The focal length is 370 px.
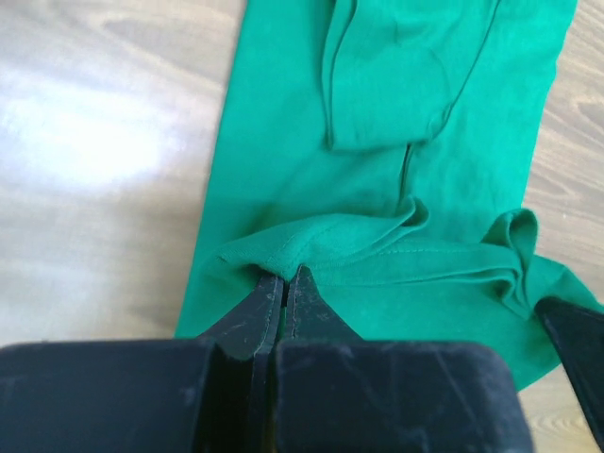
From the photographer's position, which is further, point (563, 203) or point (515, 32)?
point (563, 203)

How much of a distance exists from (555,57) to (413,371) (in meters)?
0.337

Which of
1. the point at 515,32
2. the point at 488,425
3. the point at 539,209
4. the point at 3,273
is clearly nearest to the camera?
the point at 488,425

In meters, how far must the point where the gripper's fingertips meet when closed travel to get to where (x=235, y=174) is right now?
0.087

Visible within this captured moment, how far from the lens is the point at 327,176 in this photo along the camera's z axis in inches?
8.99

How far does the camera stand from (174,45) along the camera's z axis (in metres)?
0.196

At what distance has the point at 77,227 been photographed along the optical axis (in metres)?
0.191

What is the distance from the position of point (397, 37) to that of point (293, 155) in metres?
0.100

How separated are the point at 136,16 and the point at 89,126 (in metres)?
0.062

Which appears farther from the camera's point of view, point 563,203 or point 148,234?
point 563,203

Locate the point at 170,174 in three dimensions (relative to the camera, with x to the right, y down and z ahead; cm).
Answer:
(-7.4, -3.2, 20.3)

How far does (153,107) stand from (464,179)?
0.208 metres

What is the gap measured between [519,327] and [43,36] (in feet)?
0.991

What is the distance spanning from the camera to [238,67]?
0.206m

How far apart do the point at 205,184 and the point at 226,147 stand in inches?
0.95

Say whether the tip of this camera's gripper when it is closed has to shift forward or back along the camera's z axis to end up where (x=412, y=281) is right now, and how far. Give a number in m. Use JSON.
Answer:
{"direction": "forward", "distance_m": 0.058}

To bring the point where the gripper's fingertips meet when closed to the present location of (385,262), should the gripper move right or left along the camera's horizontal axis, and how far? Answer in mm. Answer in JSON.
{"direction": "right", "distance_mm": 50}

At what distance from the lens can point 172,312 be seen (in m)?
0.213

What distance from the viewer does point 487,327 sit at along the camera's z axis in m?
0.224

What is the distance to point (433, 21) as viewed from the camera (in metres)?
0.234

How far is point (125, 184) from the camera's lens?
196 millimetres

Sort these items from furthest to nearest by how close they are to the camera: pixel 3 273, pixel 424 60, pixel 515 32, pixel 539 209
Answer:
pixel 539 209 → pixel 515 32 → pixel 424 60 → pixel 3 273

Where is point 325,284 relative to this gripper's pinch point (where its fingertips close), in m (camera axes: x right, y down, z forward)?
(0.016, 0.011, 0.042)

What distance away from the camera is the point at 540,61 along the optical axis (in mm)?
273

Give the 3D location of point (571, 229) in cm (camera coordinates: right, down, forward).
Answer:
(23.3, -0.2, 31.9)

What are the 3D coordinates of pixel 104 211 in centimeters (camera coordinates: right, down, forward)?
(-10.6, -1.1, 19.5)

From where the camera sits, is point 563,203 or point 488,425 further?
point 563,203
